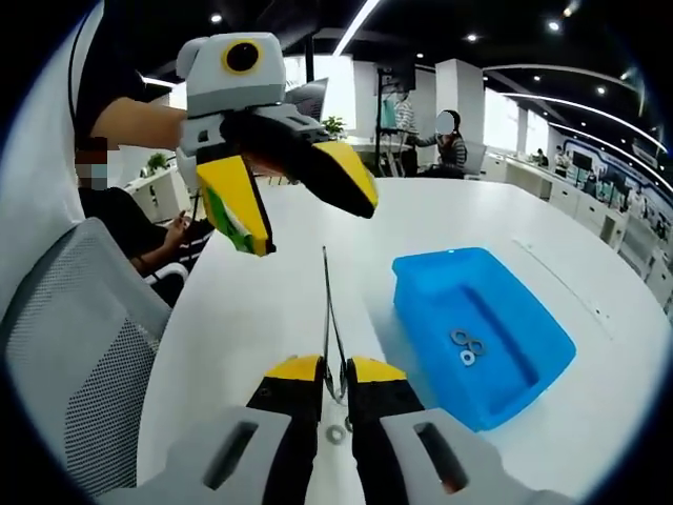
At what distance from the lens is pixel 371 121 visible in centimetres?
372.5

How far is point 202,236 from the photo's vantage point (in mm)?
712

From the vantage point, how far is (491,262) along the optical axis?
20.2 cm

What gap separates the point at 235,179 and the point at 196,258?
0.754 m

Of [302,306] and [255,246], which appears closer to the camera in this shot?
[255,246]

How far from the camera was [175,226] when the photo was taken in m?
0.656

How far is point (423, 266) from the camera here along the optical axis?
0.683 ft

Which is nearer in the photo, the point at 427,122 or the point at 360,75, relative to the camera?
the point at 360,75

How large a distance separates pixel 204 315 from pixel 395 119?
1858 millimetres

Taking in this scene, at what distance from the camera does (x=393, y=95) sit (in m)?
1.448

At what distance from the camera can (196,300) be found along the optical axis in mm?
231

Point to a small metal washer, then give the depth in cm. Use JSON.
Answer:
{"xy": [335, 433], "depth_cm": 11.8}

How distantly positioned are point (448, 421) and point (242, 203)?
0.341ft

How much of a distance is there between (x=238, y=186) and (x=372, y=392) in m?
0.096

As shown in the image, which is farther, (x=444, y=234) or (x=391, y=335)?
(x=444, y=234)

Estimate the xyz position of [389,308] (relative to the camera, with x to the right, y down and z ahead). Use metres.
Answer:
(0.054, 0.054, 0.222)

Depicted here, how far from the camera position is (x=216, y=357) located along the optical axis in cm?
16.9

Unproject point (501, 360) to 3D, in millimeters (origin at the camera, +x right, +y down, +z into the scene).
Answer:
(151, 95, 147)
